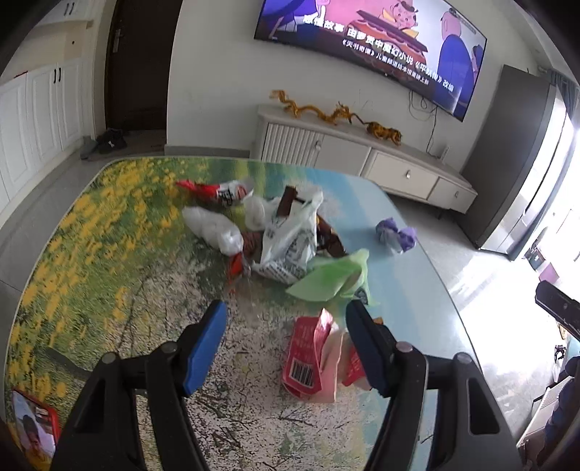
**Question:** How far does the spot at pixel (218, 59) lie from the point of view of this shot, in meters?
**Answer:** 0.877

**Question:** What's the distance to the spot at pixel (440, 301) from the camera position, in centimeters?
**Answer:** 24.8

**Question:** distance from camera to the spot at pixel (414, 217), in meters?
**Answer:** 1.417

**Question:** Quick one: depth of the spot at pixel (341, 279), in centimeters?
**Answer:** 17.6

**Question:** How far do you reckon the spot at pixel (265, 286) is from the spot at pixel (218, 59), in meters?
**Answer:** 1.310

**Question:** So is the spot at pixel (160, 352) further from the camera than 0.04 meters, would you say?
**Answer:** yes

